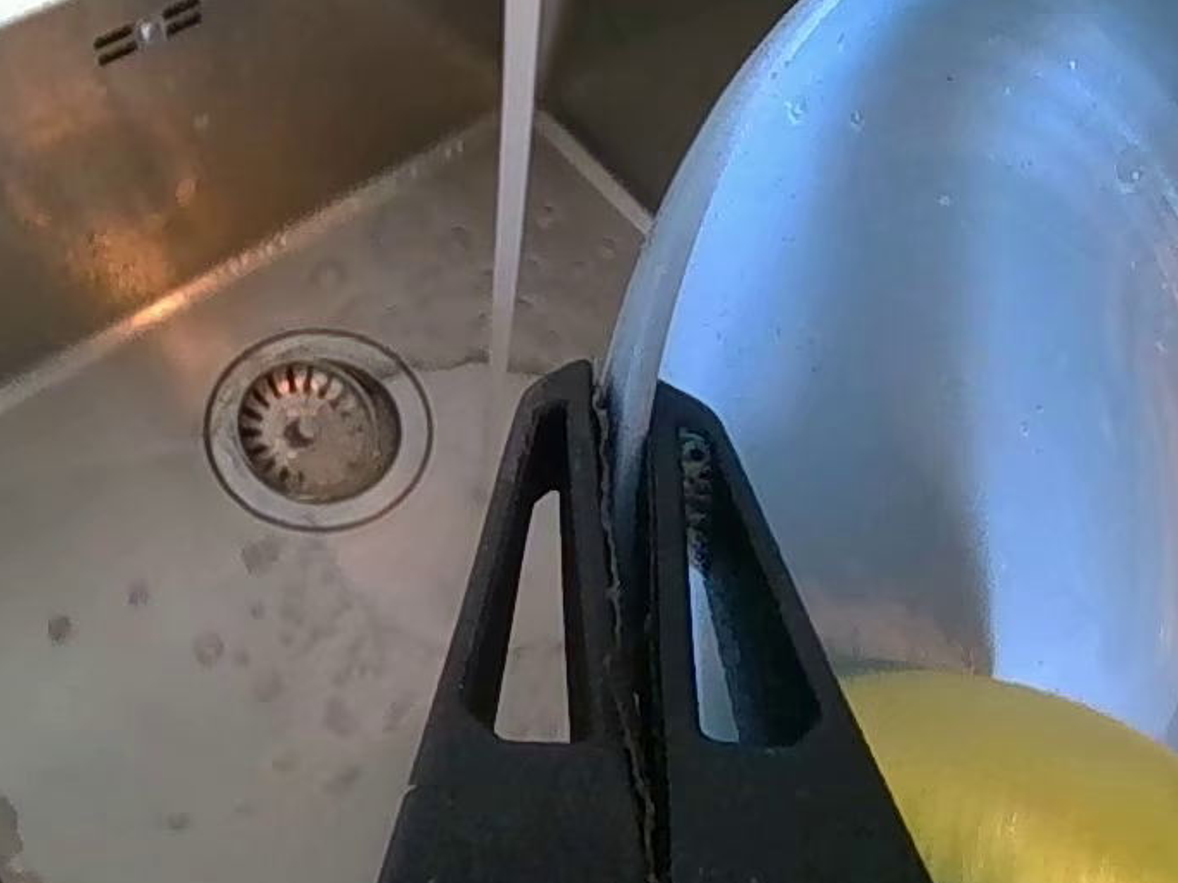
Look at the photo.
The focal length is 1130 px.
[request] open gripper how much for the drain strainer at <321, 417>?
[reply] 0.120 metres
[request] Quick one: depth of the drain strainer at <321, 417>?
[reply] 0.612 metres
